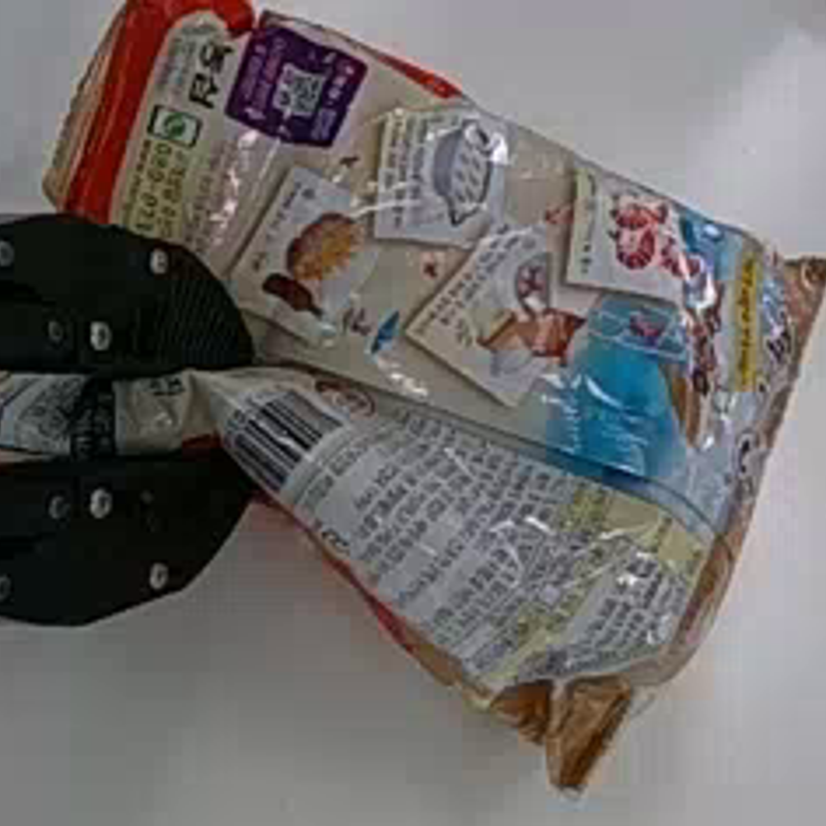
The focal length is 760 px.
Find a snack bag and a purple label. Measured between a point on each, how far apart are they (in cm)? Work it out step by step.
Snack bag: pixel (344, 176), depth ≈ 18.2 cm
Purple label: pixel (299, 82), depth ≈ 18.4 cm
Difference across the image ≈ 2.6 cm
Depth difference = 18.4 − 18.2 = 0.2 cm
Distance = √(difference across the image² + depth difference²) = √(2.6² + 0.2²) = 2.6 cm
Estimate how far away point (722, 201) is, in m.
0.358
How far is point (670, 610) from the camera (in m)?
0.175
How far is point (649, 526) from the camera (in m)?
0.177
